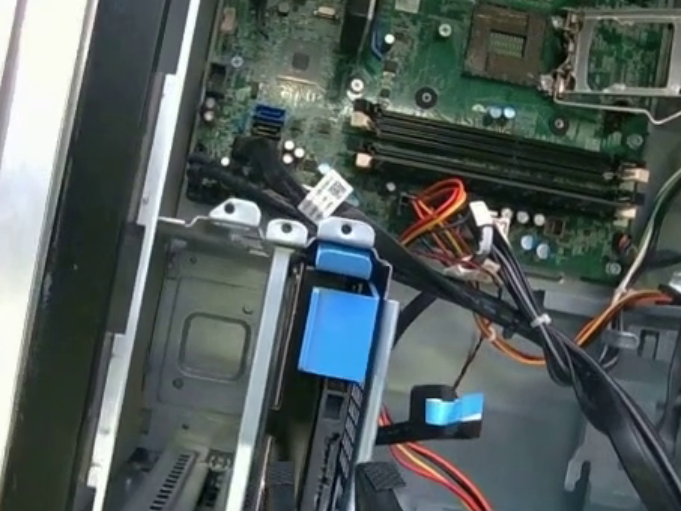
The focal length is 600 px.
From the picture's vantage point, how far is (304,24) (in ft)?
1.073

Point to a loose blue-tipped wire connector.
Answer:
(451, 411)

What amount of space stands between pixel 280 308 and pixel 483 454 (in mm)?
214

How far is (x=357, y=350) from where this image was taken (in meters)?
0.184

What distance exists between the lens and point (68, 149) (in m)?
0.160

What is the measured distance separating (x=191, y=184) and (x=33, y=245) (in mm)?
103

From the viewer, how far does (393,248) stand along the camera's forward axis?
25.5cm

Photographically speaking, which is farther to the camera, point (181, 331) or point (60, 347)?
point (181, 331)

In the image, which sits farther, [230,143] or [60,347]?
[230,143]

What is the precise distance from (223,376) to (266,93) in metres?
0.158

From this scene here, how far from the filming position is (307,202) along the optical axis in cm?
25.5

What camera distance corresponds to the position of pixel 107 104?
0.161 m

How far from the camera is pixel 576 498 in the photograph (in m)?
0.351

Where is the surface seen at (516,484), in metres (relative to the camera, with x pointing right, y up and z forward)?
(0.100, -0.131, 0.348)

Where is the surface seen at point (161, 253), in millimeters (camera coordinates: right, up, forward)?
(-95, 1, 311)

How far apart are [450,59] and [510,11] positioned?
0.139 ft

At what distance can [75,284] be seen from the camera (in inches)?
6.25

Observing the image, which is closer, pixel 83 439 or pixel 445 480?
pixel 83 439
